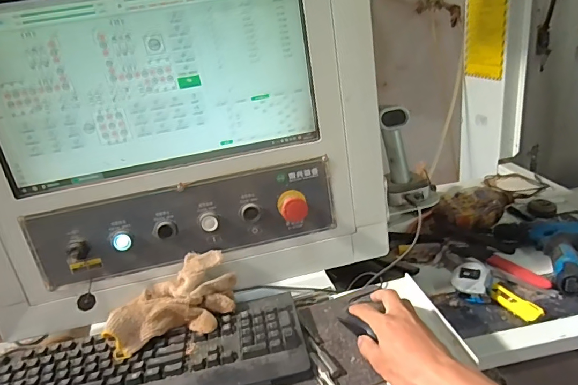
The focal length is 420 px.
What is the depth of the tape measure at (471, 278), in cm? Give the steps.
Edge pixels: (472, 258), (472, 303)
Actual size ≈ 8.3 cm
Size in pixels = 303 − 258 = 45 px
Distance from the camera = focal length × actual size / size in pixels = 420 × 8.3 / 45 = 77.5 cm
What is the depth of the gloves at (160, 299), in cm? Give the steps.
Edge pixels: (115, 360), (230, 273)
Actual size ≈ 21.3 cm
Size in pixels = √((230 − 115)² + (360 − 273)²) = 144 px
Distance from the camera = focal length × actual size / size in pixels = 420 × 21.3 / 144 = 62.1 cm
